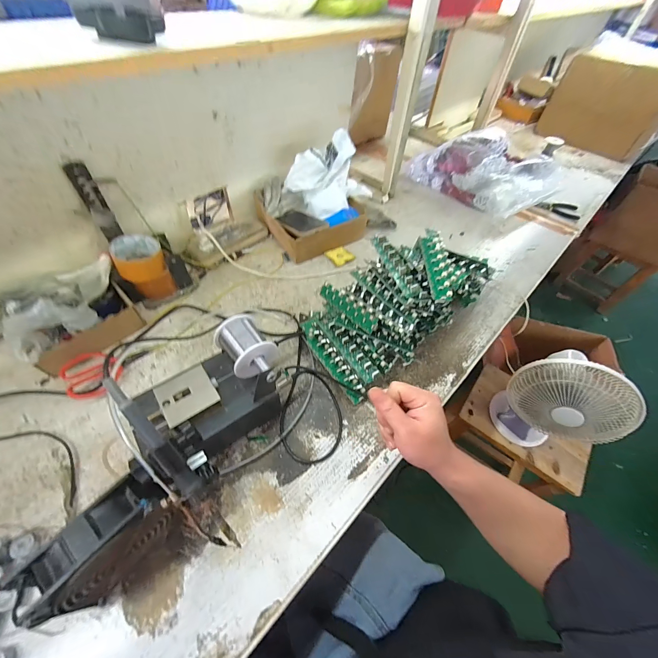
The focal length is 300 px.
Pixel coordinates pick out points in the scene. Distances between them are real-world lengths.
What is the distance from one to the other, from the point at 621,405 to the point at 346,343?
504 millimetres

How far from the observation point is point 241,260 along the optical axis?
0.684 meters

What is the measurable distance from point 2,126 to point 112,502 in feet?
1.601

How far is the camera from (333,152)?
2.252 feet

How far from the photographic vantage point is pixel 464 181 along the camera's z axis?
81.2cm

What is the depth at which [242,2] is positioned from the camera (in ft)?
1.805

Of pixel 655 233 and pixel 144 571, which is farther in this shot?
pixel 655 233

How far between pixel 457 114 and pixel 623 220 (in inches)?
31.51

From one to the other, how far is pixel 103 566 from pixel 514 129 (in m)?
1.697

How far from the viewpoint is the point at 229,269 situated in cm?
66.1

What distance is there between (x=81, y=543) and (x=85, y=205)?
48.8 centimetres

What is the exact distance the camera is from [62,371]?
1.566 ft

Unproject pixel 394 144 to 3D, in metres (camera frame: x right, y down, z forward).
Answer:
(0.165, -0.462, 0.750)

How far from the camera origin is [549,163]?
2.767 ft

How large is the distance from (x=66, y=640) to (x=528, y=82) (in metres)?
1.939

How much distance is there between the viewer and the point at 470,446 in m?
1.037

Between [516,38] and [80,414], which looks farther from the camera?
[516,38]

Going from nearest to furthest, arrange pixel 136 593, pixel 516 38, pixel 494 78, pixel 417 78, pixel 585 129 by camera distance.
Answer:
1. pixel 136 593
2. pixel 417 78
3. pixel 516 38
4. pixel 494 78
5. pixel 585 129

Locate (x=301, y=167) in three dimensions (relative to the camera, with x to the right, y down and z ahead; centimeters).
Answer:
(-6.2, -36.9, 68.2)

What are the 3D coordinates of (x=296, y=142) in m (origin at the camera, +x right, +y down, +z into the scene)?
(-0.078, -0.455, 0.730)

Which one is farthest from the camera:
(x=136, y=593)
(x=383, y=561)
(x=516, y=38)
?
(x=516, y=38)

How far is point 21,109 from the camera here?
0.388 m

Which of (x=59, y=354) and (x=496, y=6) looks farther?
(x=496, y=6)
